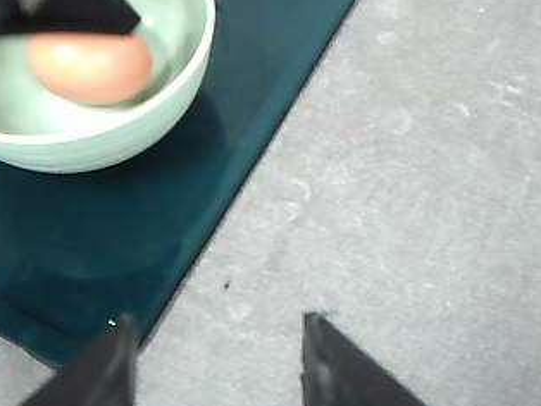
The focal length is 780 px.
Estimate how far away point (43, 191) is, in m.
0.36
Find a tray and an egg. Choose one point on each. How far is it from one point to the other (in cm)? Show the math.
Tray: pixel (42, 258), depth ≈ 34.2 cm
Egg: pixel (92, 69), depth ≈ 34.7 cm
Offset in the image plane ≈ 8.6 cm
Depth offset = 34.7 − 34.2 = 0.5 cm
Straight-line distance = √(offset in the image plane² + depth offset²) = √(8.6² + 0.5²) = 8.6 cm
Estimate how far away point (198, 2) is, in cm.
35.4
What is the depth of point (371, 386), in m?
0.10
